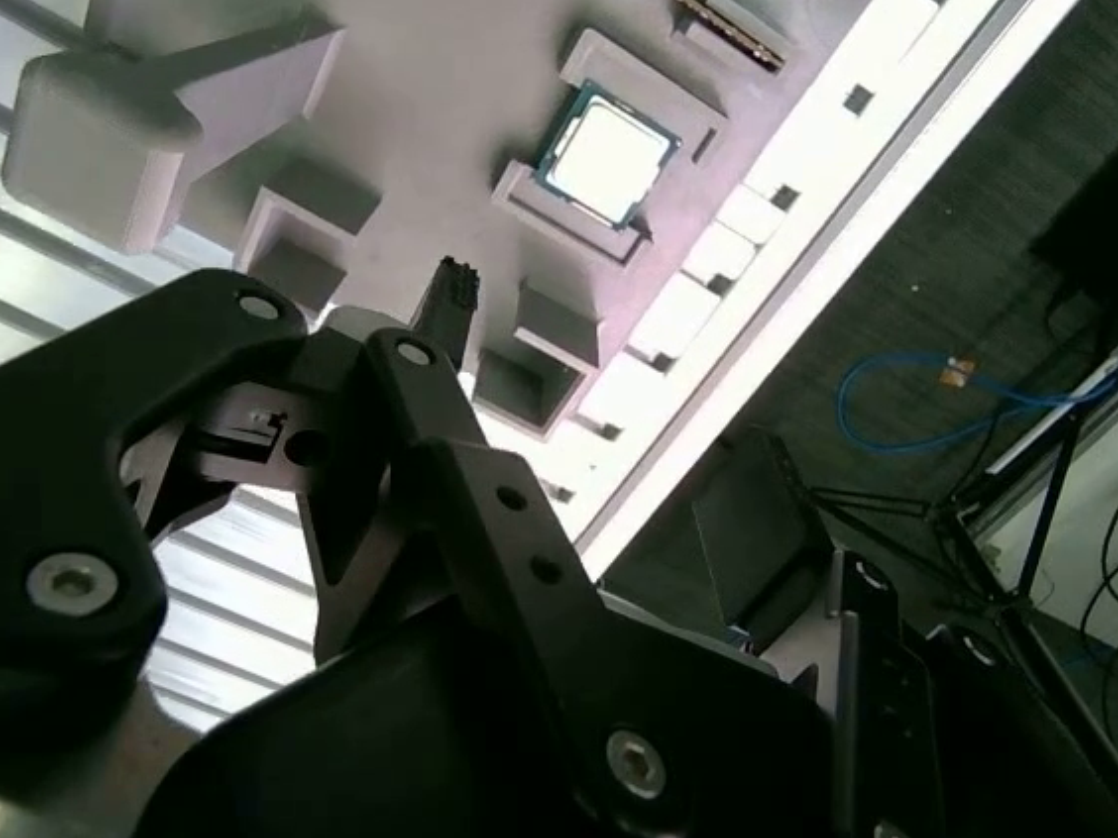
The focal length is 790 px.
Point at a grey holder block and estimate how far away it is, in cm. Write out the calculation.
Pixel: (599, 60)
Opposite edges: (571, 50), (717, 141)
Span in the image = √((717 − 571)² + (141 − 50)²) = 172 px
Physical span ≈ 5.7 cm
Depth = focal length × physical span / span in the image = 790 × 5.7 / 172 = 26.2 cm
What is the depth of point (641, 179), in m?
0.27
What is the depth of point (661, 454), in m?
0.35
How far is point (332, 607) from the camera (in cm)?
10.6
